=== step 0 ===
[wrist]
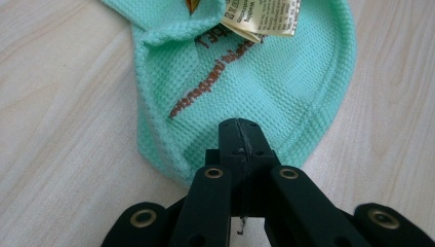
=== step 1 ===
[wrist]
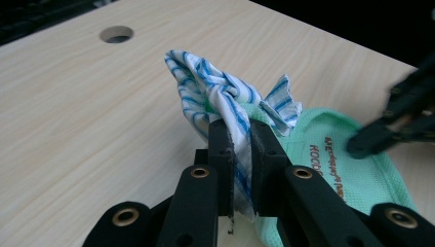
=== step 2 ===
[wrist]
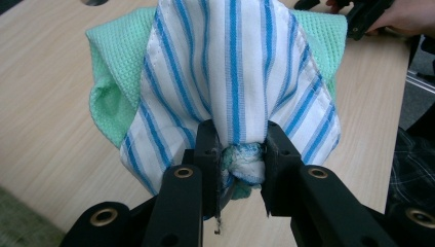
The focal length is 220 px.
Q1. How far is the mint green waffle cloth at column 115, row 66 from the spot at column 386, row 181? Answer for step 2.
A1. 325 mm

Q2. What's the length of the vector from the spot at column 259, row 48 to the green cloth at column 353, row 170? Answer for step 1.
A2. 215 mm

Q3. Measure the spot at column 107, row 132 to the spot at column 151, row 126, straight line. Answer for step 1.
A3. 45 mm

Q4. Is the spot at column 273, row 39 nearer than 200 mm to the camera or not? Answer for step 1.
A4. nope

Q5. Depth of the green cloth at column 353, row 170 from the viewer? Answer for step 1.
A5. 230 mm

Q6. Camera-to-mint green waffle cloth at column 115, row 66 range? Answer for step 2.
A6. 116 mm

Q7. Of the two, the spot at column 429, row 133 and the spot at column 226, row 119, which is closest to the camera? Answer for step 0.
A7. the spot at column 226, row 119

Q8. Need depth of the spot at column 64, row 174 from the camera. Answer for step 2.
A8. 248 mm

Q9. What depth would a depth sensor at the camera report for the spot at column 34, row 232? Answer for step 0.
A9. 93 mm

